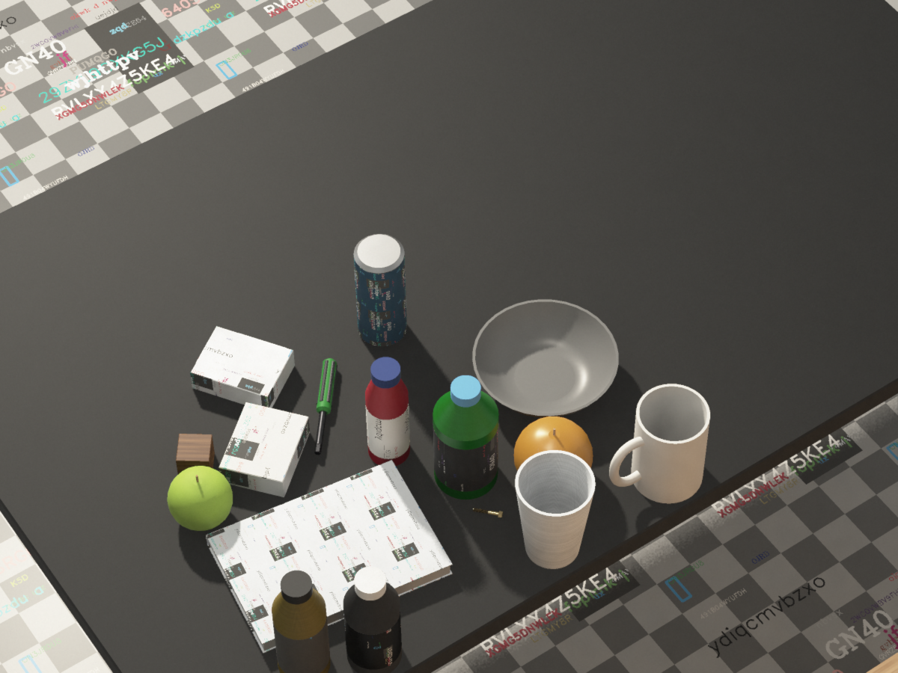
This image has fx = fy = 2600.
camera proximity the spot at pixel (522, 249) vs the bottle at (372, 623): The bottle at (372, 623).
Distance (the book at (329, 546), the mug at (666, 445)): 1.2 feet.
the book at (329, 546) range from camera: 8.6 feet.
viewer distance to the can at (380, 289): 8.9 feet.
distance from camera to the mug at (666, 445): 8.5 feet.
